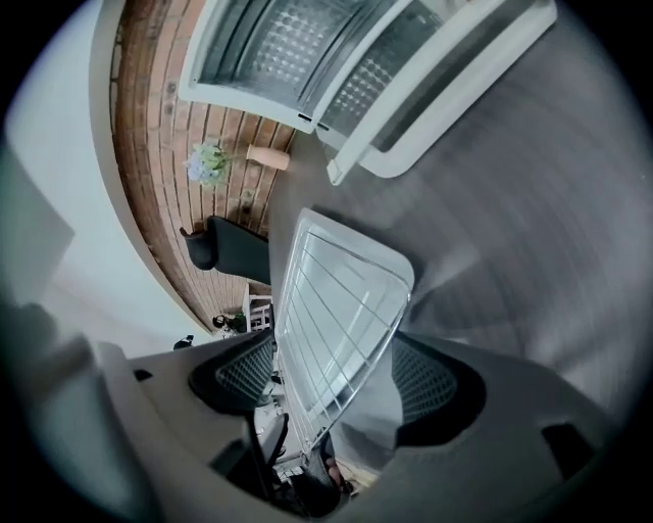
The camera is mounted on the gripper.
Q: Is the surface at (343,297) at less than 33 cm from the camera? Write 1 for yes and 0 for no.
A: 1
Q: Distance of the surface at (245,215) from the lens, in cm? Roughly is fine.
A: 70
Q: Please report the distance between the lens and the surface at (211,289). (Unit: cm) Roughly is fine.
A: 125
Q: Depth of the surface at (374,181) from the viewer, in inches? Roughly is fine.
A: 6
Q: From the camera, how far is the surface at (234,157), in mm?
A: 456
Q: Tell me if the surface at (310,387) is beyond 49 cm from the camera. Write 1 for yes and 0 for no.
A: 0
